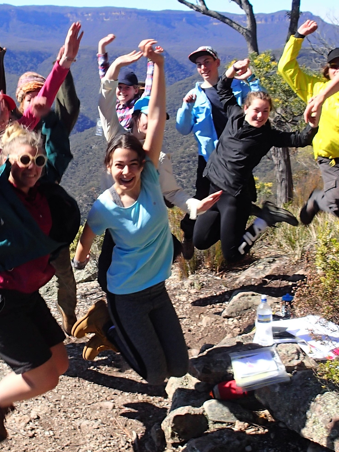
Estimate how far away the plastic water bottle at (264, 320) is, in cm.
398.0
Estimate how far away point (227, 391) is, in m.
3.35
